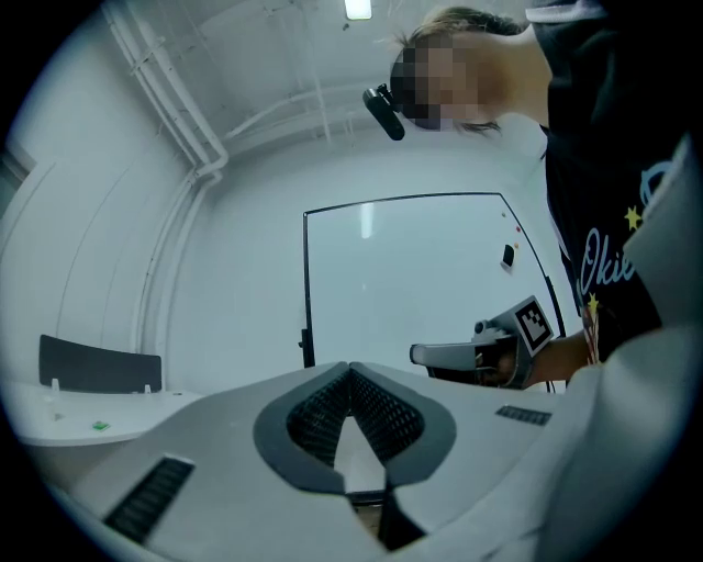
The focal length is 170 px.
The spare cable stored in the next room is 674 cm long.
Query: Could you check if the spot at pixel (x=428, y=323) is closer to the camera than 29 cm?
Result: no
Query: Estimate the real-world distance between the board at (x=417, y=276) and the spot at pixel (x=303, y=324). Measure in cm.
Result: 68
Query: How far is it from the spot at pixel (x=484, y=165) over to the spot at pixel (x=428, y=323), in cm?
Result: 192
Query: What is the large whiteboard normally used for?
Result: It is normally used for writing or drawing on with dry-erase markers.
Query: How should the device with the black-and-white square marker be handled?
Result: Hold it firmly by its grip and avoid covering or scratching the printed marker.
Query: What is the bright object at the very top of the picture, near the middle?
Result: It is a ceiling light that is switched on.
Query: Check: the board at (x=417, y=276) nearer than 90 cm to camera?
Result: yes
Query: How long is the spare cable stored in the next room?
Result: 674 cm
